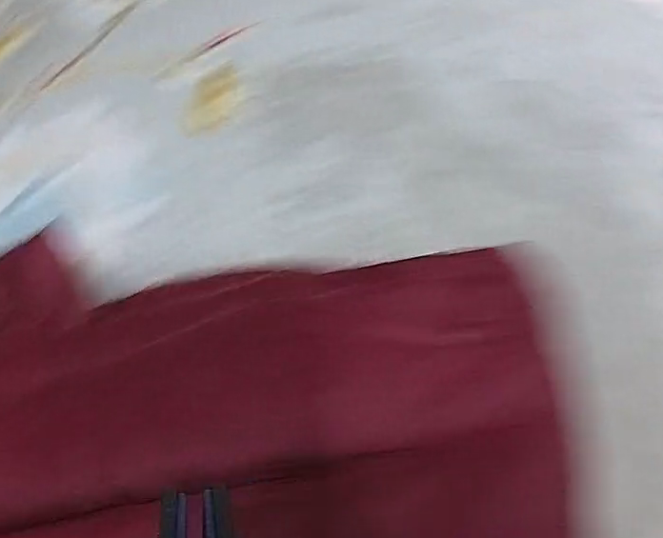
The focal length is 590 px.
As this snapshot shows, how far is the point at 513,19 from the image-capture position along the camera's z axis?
0.36 metres

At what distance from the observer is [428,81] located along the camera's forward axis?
1.135 ft

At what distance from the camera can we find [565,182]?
288mm

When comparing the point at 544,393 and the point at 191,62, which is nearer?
the point at 544,393

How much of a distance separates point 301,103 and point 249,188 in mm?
70

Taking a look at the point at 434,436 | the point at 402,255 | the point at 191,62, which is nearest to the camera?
the point at 434,436

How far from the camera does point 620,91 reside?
1.039 ft

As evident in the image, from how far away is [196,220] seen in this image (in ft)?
1.04

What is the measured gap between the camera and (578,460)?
0.692ft

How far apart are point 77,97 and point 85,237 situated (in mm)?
137

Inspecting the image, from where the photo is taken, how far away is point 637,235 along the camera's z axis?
26.4 cm

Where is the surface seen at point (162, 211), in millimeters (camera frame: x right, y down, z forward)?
(-94, -34, 326)

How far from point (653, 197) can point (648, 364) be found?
0.09 metres

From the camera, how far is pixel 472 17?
370 millimetres

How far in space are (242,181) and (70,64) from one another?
0.21 m

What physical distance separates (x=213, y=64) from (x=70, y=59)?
132 mm

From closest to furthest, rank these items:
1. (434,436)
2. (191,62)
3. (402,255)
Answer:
(434,436)
(402,255)
(191,62)

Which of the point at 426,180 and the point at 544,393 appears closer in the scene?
the point at 544,393

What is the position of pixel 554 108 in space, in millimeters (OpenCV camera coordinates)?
(131, -94, 318)

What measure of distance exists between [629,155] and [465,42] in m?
0.13

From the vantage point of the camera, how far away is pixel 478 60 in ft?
1.14

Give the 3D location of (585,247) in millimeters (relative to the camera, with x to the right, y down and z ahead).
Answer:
(122, -14, 265)
